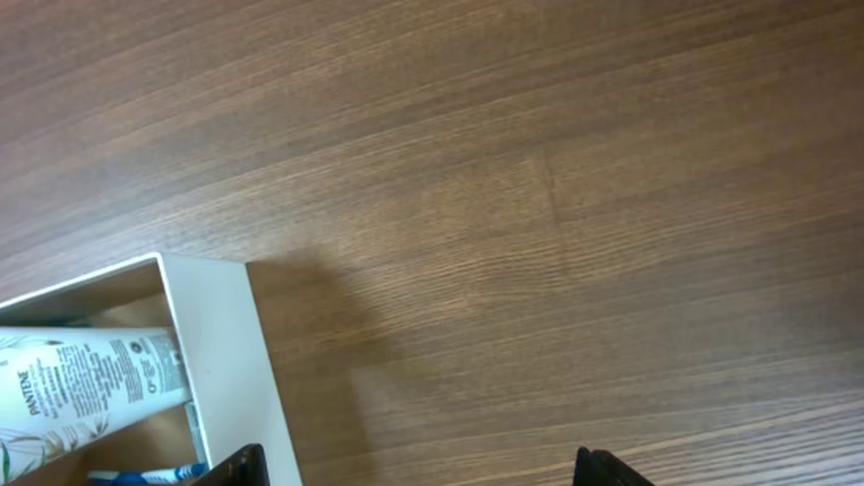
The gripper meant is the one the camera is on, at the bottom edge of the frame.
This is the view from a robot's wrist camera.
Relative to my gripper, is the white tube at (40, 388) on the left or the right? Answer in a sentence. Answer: To center on the white tube at (40, 388), the arm must translate left.
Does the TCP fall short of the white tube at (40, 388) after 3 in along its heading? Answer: Yes.
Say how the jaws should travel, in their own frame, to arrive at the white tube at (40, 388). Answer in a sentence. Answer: Using the gripper's own axes, the move from the fingertips to the white tube at (40, 388) is 7.3 in left, 2.9 in down and 4.9 in forward.
